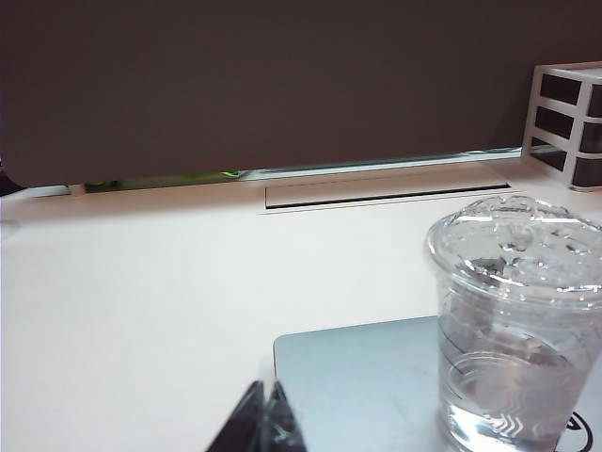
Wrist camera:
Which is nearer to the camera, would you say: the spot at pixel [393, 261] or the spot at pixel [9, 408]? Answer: The spot at pixel [9, 408].
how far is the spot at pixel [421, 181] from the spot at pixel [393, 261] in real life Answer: 10.3in.
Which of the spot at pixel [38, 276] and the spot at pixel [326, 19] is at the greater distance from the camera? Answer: The spot at pixel [326, 19].
